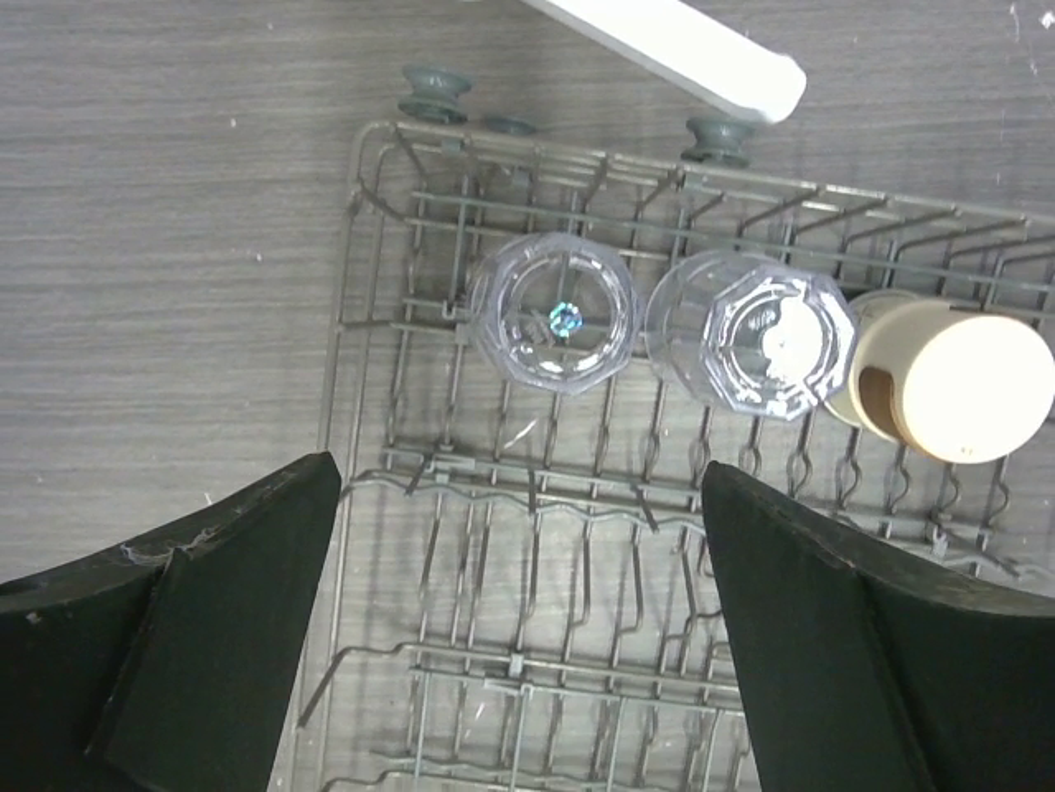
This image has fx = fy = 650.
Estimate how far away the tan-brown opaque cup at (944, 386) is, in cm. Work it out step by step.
Real size ≈ 6.2 cm
Opposite edges: (928, 453), (963, 310)
Apparent size = √((963 − 928)² + (453 − 310)²) = 147 px
Distance = focal length × real size ÷ apparent size = 650 × 6.2 ÷ 147 = 27.4 cm
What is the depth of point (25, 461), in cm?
37.4
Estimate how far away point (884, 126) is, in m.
0.344
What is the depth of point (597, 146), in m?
0.347
